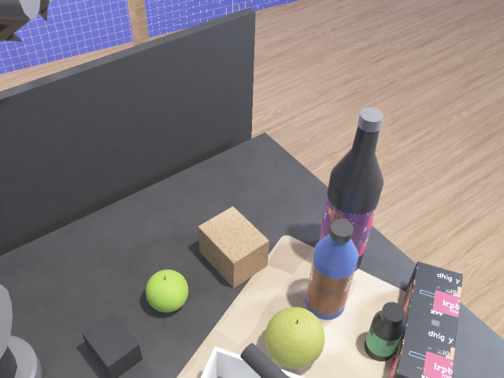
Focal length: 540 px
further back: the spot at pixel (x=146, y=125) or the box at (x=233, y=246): The spot at pixel (x=146, y=125)
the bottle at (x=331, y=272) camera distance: 73.7 centimeters
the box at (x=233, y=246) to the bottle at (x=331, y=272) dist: 16.9 centimeters
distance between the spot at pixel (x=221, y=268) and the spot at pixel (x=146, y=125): 31.5 centimeters
